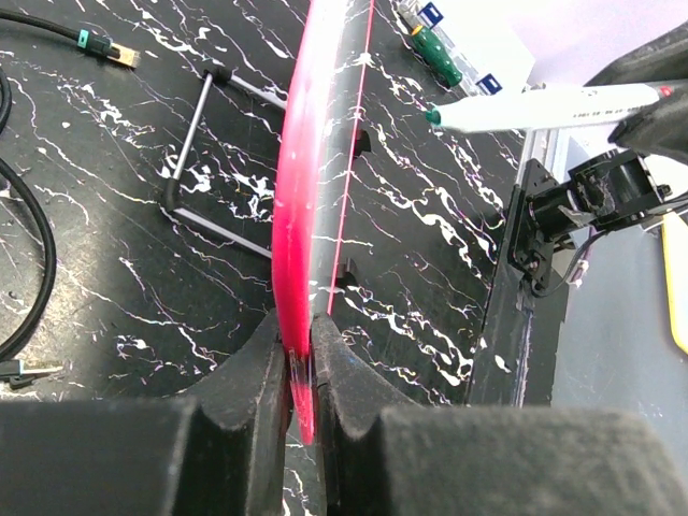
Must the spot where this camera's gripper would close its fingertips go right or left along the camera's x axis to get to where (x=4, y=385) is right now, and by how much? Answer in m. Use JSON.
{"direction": "left", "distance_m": 0.174}

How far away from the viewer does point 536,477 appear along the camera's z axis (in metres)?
0.031

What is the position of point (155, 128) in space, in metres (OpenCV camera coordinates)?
(-0.146, -0.101, 0.350)

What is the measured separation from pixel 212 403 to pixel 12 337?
0.228 m

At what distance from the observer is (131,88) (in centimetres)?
34.8

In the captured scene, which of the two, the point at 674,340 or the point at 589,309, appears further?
the point at 674,340

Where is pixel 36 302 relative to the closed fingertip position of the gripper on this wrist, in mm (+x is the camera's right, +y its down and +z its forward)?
(-160, 6, 100)

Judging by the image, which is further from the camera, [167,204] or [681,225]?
[681,225]

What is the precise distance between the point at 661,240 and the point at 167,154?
2.967 ft

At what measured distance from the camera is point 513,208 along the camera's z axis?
2.068 ft

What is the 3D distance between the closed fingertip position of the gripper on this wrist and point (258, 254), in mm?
229

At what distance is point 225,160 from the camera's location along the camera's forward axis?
0.379 m

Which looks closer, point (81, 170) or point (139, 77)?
point (81, 170)

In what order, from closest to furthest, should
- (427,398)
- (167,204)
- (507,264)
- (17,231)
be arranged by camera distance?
(17,231)
(167,204)
(427,398)
(507,264)

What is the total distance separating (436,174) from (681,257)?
0.617 metres

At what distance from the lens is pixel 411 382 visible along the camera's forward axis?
0.423m

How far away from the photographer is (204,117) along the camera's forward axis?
1.246ft

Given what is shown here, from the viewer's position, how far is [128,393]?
10.98 inches

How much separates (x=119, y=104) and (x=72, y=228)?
10.8cm

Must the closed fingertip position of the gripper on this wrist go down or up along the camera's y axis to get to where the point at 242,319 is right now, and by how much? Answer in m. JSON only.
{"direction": "down", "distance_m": 0.027}

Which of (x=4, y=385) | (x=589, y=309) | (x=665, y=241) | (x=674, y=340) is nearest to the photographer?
(x=4, y=385)

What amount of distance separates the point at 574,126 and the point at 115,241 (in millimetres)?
280

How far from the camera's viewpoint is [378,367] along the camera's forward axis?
1.331 feet

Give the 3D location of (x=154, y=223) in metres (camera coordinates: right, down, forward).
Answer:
(-0.137, -0.025, 0.325)

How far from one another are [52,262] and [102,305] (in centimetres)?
4.3

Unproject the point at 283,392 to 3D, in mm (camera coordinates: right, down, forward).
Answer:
(-13, 28, 95)

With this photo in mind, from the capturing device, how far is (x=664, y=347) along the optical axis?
76.0 cm
